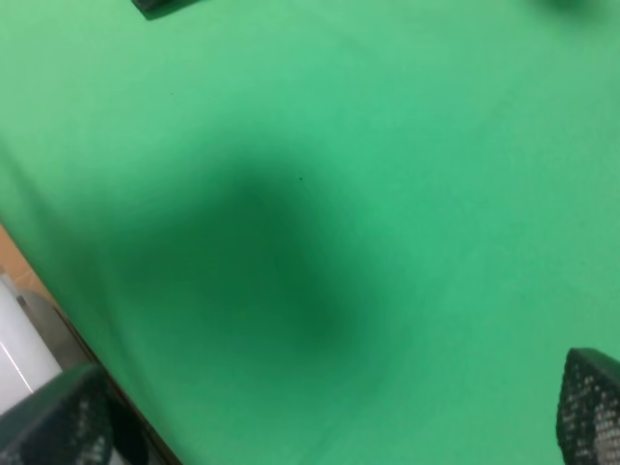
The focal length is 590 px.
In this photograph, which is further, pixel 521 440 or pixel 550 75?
pixel 550 75

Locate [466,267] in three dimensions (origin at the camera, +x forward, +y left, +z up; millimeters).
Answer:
(367, -96, -21)

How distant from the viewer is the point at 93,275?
36.8cm

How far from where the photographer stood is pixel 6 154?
1.332 feet

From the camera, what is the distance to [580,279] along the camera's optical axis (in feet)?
1.192

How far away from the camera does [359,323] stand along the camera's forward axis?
352 millimetres

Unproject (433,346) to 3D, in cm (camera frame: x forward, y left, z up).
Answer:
(34.5, -7.1, -6.6)

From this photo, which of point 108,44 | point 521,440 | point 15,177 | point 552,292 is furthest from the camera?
point 108,44

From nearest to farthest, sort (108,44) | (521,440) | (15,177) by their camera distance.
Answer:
(521,440) → (15,177) → (108,44)

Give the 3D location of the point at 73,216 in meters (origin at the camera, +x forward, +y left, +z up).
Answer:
(0.386, 0.155, 0.011)

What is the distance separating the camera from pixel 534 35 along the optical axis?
0.449m

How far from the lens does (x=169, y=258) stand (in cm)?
37.1

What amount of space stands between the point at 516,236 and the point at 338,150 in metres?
0.130

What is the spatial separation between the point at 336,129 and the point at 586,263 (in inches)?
7.23

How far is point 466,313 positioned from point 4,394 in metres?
0.307

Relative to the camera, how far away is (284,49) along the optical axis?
44.5cm

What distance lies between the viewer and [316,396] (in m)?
0.333

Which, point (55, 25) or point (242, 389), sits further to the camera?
point (55, 25)

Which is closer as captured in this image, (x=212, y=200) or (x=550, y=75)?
(x=212, y=200)

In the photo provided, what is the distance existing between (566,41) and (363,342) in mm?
280

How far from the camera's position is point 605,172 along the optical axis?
1.299 ft

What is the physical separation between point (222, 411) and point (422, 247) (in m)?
0.156

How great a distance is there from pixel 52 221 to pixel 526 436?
31.4cm
